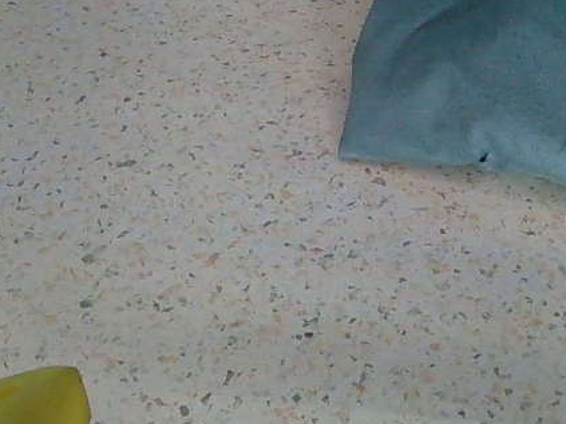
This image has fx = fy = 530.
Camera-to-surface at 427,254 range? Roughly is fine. about 18 centimeters
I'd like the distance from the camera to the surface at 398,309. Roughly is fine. about 17 centimeters
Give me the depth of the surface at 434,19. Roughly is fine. about 21 centimeters
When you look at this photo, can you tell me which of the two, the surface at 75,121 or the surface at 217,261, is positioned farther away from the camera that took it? the surface at 75,121
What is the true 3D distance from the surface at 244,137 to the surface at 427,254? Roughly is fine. about 9 centimeters
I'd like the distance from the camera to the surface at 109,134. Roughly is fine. about 23 centimeters
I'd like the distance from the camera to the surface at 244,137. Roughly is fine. about 22 centimeters
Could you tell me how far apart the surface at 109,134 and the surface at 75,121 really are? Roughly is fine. about 2 centimeters
